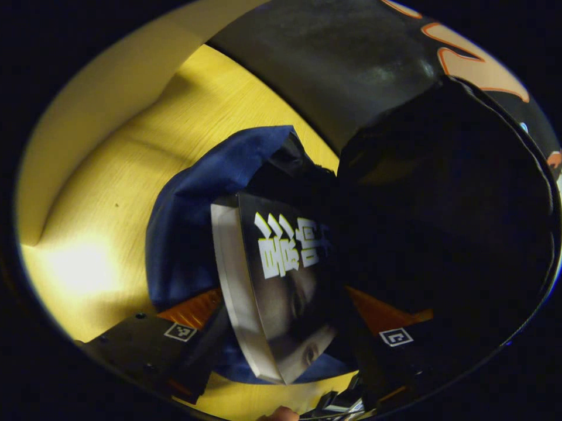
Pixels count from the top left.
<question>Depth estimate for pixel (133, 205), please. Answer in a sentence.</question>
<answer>The distance between the lens and pixel (133, 205) is 4.7 inches.</answer>
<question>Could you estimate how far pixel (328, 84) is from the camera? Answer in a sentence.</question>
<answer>Looking through the camera, pixel (328, 84) is about 9.8 inches away.</answer>
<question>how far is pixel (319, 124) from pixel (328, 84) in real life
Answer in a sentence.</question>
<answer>Pixel (328, 84) and pixel (319, 124) sit about 4.6 inches from each other.</answer>
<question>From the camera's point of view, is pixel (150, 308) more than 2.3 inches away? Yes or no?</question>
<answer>Yes</answer>
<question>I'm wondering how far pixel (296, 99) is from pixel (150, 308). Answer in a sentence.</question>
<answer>A straight line from pixel (150, 308) to pixel (296, 99) would be 16.4 inches long.</answer>
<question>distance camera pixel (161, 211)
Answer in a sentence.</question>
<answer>As far as I can tell, pixel (161, 211) is 4.1 inches from the camera.</answer>
